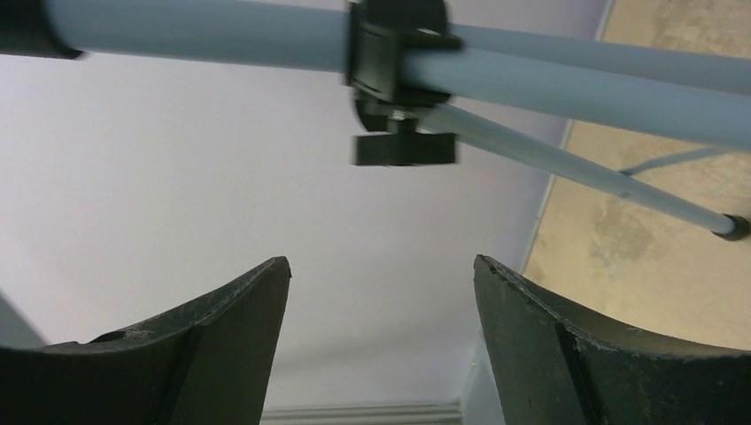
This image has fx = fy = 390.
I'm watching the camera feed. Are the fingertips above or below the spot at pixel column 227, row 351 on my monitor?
Above.

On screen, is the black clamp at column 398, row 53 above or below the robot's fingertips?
Above.

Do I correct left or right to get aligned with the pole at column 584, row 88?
Right.

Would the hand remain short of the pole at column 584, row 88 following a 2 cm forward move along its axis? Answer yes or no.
No.

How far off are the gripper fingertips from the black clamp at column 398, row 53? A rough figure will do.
Approx. 8 cm.

